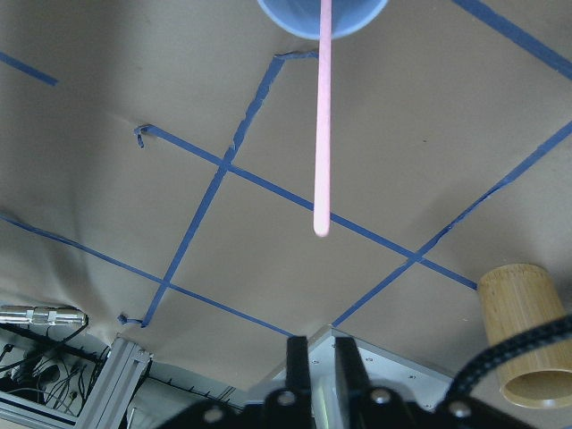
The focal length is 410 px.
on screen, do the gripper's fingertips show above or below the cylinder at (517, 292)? In the shot, the gripper's fingertips are below the cylinder at (517, 292).
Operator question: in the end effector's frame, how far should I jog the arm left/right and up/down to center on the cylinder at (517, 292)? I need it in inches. You'd move 9.2 in right and 2.1 in down.
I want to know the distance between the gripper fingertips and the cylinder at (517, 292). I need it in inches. Distance is 14.5 in.
